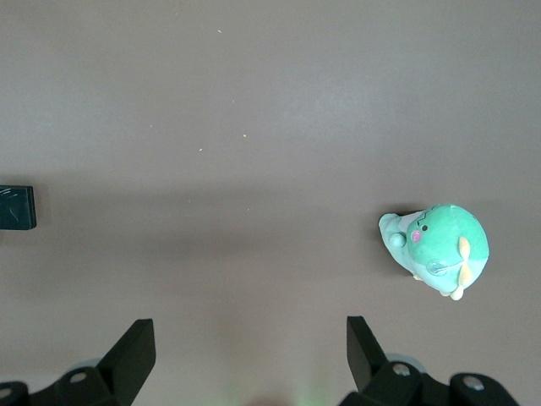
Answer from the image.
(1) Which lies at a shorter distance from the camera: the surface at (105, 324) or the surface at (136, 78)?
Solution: The surface at (136, 78).
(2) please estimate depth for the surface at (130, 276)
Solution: Around 645 mm.
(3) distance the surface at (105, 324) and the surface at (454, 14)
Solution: Around 861 mm.
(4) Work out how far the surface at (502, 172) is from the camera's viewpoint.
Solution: Around 573 mm.
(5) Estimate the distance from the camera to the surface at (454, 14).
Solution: Around 529 mm.
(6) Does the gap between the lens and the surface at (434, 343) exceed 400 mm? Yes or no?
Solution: Yes.
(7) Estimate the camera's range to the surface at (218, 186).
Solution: Around 602 mm.
